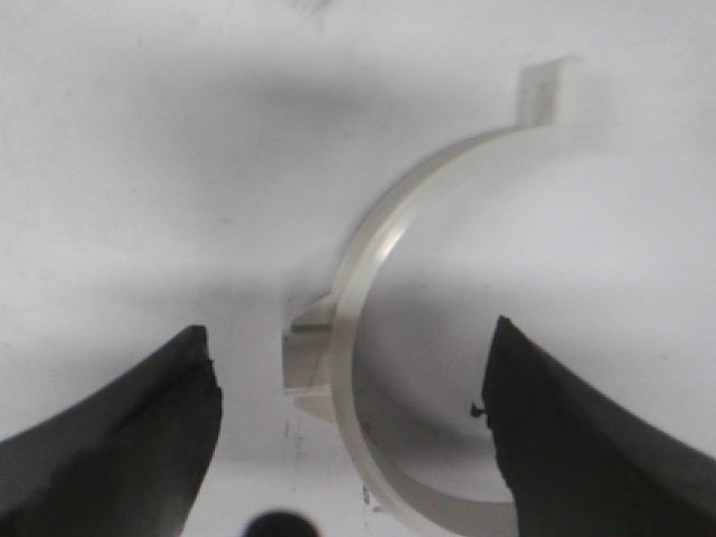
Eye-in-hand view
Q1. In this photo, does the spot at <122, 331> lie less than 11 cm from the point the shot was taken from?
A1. no

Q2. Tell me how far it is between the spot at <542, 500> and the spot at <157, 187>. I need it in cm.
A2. Estimated: 10.9 cm.

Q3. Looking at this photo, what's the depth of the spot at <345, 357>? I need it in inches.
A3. The camera is 5.4 in from the spot at <345, 357>.

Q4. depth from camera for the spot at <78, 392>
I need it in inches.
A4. 5.6 in.

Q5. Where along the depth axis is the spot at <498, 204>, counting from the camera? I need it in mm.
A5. It's 152 mm away.

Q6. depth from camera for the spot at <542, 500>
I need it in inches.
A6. Approximately 3.7 in.

